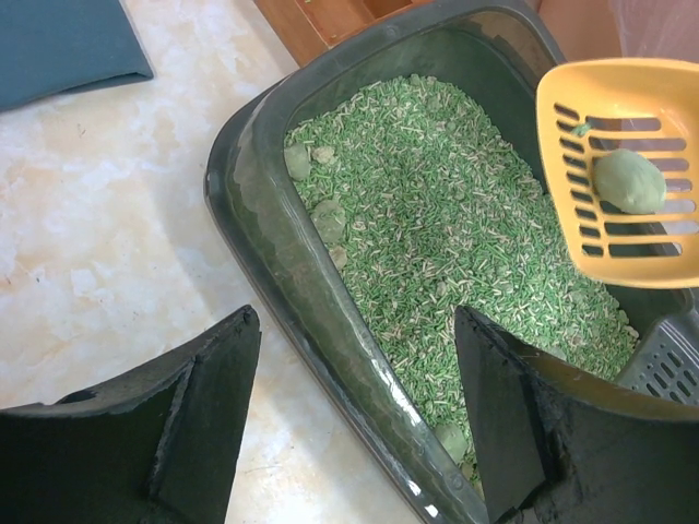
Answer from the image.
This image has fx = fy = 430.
<question>Range to the spot at pixel <392, 118> in cm? No need to be exact. Number only.</question>
<answer>34</answer>
<question>is the spot at pixel <482, 397> behind the spot at pixel <565, 374> depth-wise
True or false?</question>
<answer>True.</answer>
<question>Looking at this photo, is the spot at pixel <443, 501> or the spot at pixel <289, 493> farther from where the picture was taken?</question>
<answer>spot at pixel <289, 493></answer>
<question>Which is farther from the spot the photo was taken from, the spot at pixel <179, 142> or the spot at pixel <301, 309>?</question>
<answer>spot at pixel <179, 142></answer>
